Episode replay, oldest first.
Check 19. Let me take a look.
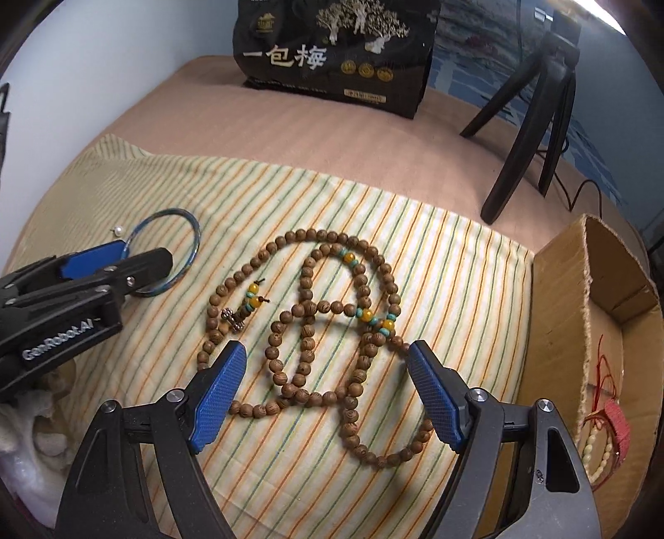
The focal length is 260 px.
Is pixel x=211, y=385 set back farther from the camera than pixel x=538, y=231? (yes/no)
no
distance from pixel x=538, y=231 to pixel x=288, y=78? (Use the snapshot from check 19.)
roughly 31.3 centimetres
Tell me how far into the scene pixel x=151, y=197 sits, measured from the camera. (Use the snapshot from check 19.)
roughly 16.8 centimetres
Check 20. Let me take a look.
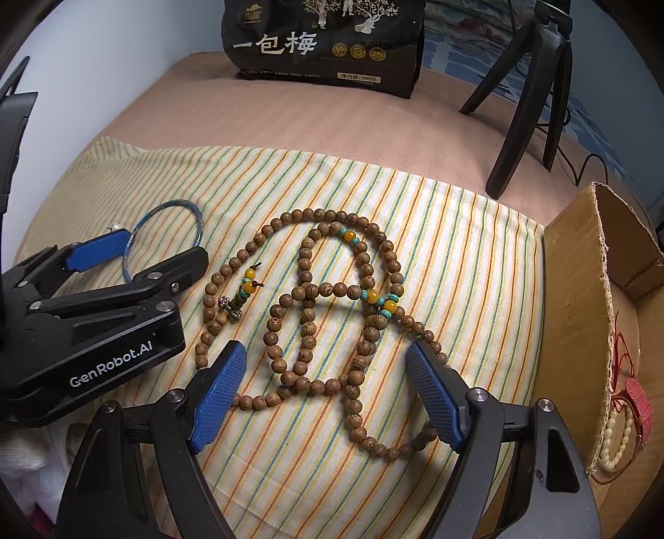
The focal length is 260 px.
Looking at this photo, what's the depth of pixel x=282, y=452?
roughly 9.3 centimetres
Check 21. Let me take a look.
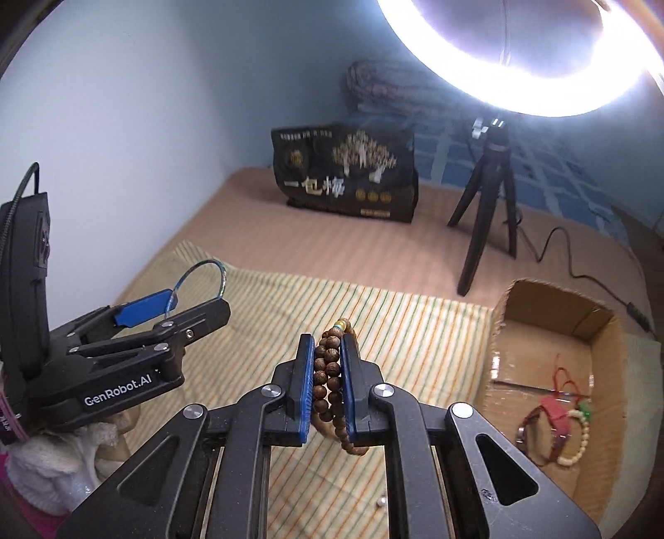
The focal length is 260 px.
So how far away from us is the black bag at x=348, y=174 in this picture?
roughly 36.2 centimetres
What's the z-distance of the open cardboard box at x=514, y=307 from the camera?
roughly 21.9 centimetres
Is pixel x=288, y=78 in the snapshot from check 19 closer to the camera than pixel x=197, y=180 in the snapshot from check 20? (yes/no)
no
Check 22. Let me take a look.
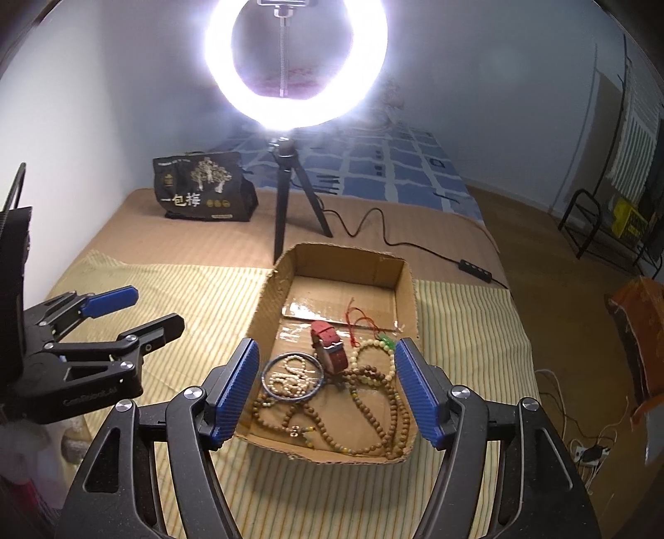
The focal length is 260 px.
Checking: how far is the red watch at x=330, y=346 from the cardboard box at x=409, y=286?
roughly 13.3 centimetres
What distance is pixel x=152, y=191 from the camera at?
roughly 58.2 centimetres
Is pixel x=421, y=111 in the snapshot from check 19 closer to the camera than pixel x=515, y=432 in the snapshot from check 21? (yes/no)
no
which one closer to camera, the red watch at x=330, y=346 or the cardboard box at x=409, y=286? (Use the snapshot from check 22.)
the red watch
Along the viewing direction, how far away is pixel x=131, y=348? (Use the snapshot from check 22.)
roughly 11.3 centimetres
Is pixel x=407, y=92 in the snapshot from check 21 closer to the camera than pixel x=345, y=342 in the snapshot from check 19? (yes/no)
no
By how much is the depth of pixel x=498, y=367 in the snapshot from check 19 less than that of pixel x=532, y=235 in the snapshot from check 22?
103.5 centimetres
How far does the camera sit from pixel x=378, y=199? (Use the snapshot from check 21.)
roughly 36.1 centimetres
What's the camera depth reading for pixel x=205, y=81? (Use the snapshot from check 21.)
roughly 40.2 centimetres
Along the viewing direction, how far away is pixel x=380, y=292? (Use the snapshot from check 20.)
roughly 12.3 centimetres
